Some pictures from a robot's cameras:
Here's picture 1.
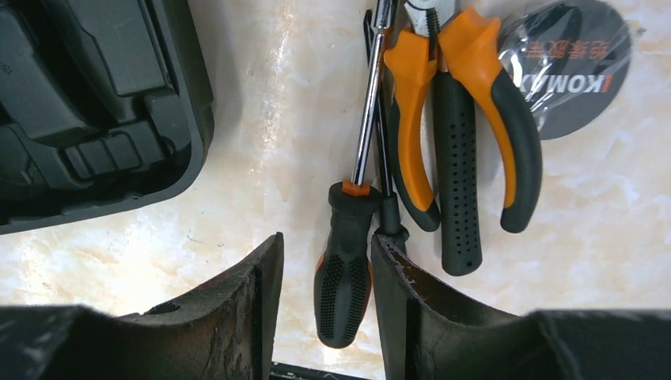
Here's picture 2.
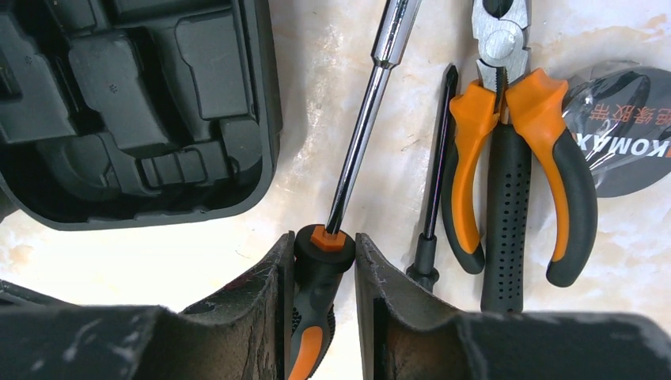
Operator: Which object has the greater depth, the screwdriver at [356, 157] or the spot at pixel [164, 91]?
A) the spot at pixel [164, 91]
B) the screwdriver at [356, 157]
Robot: A
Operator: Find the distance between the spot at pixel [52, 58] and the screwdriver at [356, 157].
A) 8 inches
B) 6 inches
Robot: B
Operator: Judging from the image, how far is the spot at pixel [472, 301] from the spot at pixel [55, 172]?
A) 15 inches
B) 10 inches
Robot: B
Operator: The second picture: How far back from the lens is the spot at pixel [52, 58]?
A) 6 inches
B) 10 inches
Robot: A
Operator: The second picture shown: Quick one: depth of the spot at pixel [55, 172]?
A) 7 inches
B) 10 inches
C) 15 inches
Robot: A
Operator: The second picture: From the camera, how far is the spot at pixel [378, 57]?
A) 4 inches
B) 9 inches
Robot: A
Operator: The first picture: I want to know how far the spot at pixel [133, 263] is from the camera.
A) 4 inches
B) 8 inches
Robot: B
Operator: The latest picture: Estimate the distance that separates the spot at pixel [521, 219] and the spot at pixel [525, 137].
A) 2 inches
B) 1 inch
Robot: A
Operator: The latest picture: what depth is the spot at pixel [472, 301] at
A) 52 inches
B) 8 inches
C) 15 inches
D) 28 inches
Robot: B
